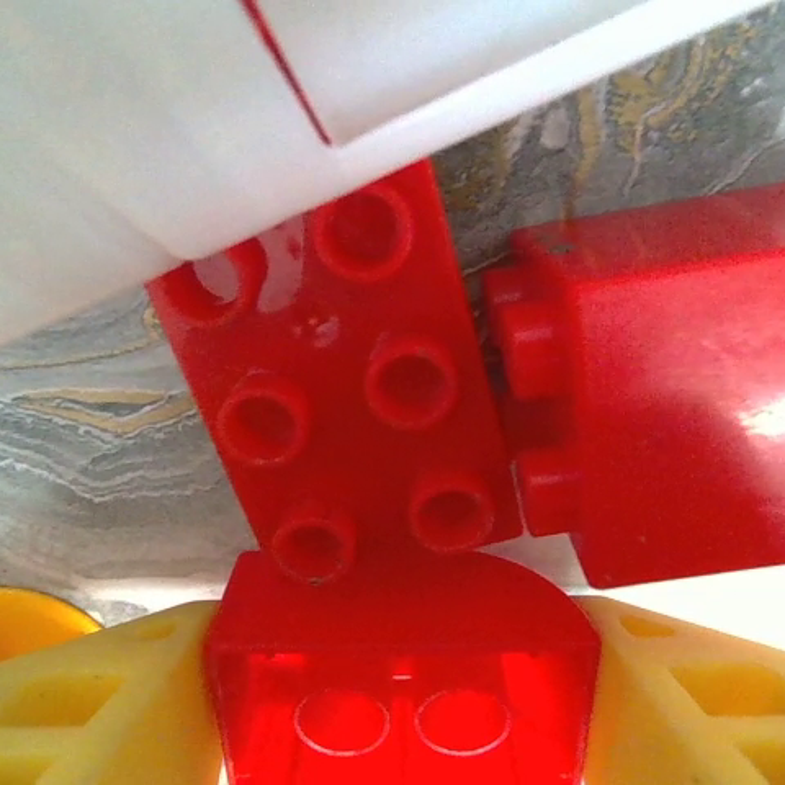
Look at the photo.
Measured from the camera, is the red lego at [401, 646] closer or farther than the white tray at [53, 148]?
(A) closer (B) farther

(B)

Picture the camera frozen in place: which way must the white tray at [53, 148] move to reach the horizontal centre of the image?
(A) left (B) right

(B)

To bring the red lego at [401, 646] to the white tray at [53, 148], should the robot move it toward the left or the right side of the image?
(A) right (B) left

(B)

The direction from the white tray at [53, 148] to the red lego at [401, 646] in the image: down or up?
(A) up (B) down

(B)

